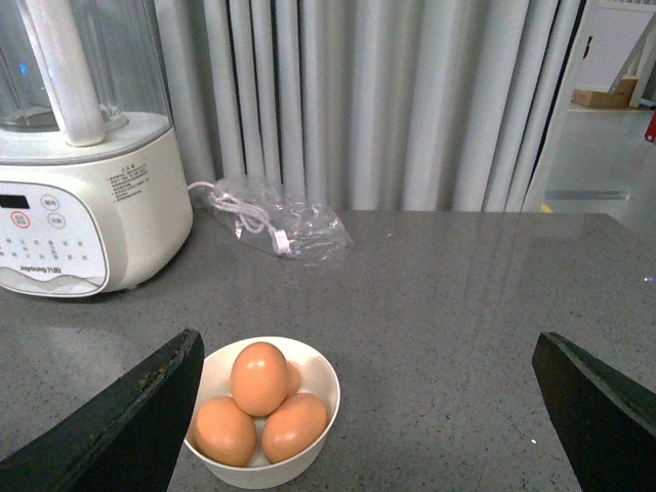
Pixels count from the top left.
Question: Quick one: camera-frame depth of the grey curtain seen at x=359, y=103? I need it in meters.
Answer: 0.615 meters

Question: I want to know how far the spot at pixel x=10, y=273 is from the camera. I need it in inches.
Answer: 16.7 inches

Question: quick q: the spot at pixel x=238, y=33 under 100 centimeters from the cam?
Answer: Yes

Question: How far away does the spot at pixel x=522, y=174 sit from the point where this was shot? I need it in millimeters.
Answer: 651 millimeters

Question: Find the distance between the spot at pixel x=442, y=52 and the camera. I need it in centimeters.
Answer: 55.6 centimeters

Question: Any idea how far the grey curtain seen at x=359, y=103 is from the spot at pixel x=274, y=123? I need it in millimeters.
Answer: 132 millimeters

